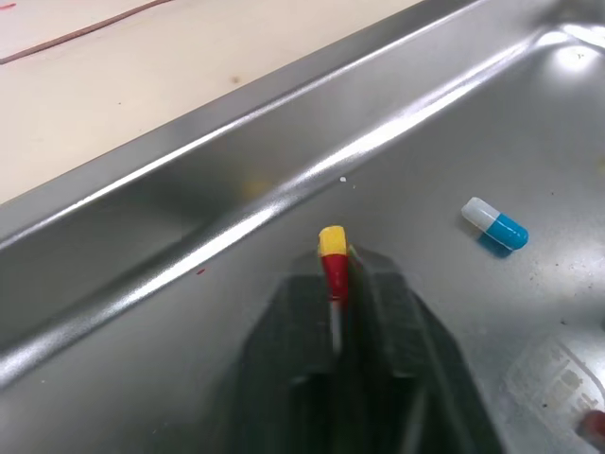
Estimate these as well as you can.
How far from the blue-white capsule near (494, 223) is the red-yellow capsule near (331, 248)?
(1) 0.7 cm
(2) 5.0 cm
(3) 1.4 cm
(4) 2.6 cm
2
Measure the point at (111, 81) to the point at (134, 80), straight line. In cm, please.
0.9 cm
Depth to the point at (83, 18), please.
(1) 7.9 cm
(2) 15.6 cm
2
